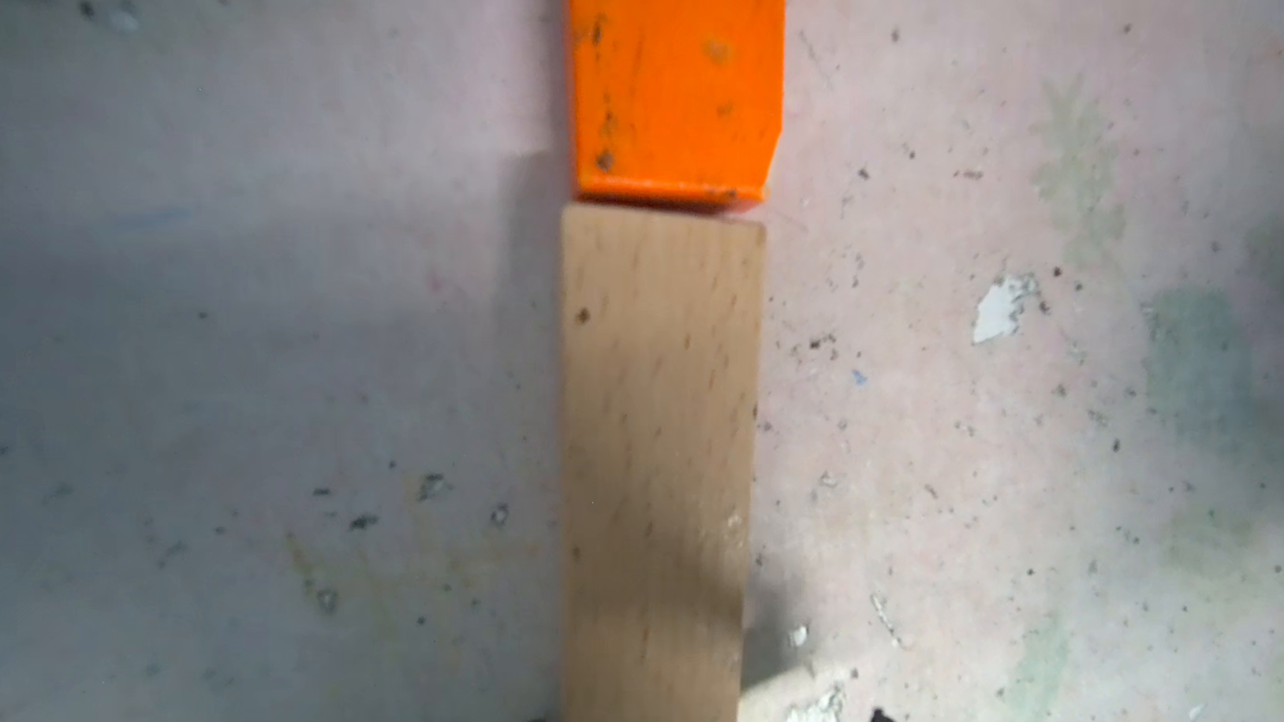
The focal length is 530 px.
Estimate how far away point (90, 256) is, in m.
0.065
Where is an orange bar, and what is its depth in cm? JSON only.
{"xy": [674, 61], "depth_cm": 6.7}
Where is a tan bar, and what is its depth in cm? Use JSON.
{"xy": [655, 510], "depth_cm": 7.7}
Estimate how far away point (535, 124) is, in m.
0.075
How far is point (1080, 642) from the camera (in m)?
0.131
